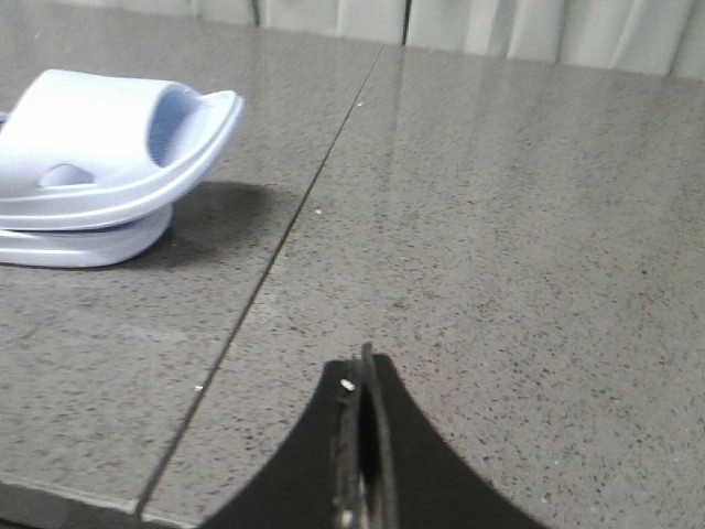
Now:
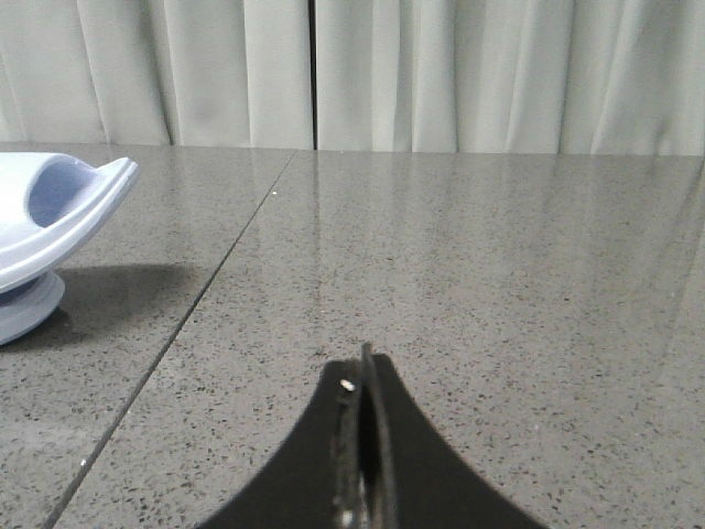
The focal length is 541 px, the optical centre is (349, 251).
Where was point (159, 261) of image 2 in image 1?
[250, 181]
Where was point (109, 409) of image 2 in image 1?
[217, 339]
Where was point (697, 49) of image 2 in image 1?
out of view
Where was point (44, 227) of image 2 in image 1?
[162, 167]
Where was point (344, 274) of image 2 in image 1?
[424, 217]
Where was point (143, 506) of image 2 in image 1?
[249, 436]
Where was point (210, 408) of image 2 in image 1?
[302, 349]
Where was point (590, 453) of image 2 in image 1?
[639, 443]
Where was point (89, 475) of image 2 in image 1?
[204, 401]
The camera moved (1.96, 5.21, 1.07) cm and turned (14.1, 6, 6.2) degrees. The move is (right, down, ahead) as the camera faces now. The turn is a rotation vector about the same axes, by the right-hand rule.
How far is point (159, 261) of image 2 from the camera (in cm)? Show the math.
In image 1: (250, 181)
Lens distortion: small
Corrected for the turn = (250, 181) rotated by (-14.1, -6, -6.2) degrees = (190, 329)
Parallax in y = 329 - 261 = 68 px
Pixels from centre = 329 - 251 = 78 px
Depth = (focal length * move down - pixels from centre * move ahead) / parallax = (541 * 5.21 - 78 * 1.07) / 68 = (2818.61 - 83.46) / 68 = 2735.15 / 68 = 40.2 cm
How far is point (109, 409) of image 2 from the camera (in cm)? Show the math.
In image 1: (217, 339)
Lens distortion: small
Corrected for the turn = (217, 339) rotated by (-14.1, -6, -6.2) degrees = (161, 509)
Parallax in y = 509 - 409 = 100 px
Pixels from centre = 509 - 251 = 258 px
Depth = (focal length * move down - pixels from centre * move ahead) / parallax = (541 * 5.21 - 258 * 1.07) / 100 = (2818.61 - 276.06) / 100 = 2542.55 / 100 = 25.4 cm
